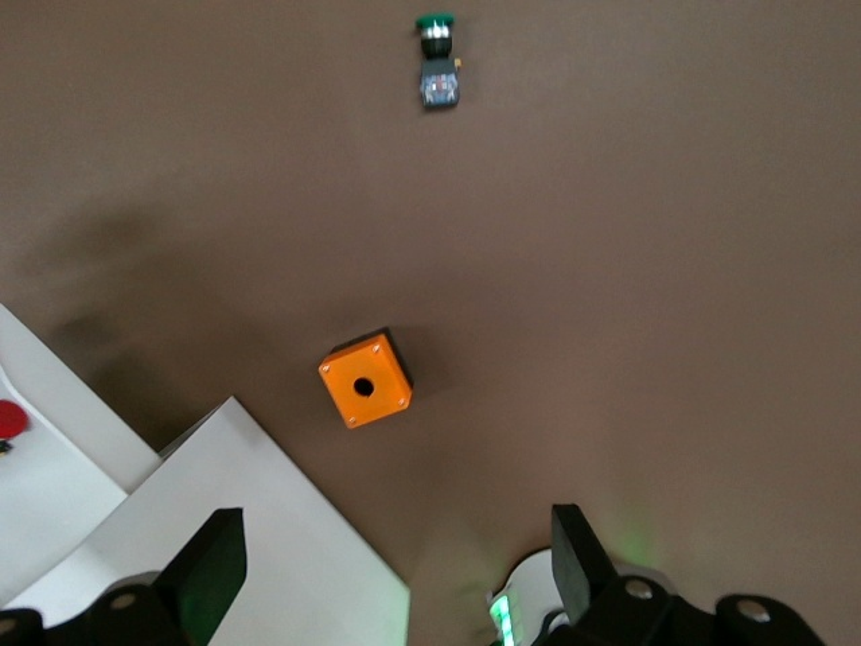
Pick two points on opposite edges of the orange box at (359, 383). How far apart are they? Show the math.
Actual size ~ 8.2 cm
Endpoints: (332, 396), (401, 363)
Apparent size = sqrt((401 - 332)**2 + (396 - 363)**2) = 76 px
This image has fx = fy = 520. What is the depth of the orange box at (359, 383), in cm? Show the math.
Distance from the camera = focal length * actual size / apparent size = 520 * 8.2 / 76 = 56.1 cm
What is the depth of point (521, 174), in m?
0.54
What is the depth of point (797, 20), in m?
0.48
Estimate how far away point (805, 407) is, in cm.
59.2
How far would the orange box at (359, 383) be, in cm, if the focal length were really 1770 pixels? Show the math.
Distance from the camera = focal length * actual size / apparent size = 1770 * 8.2 / 76 = 191.0 cm
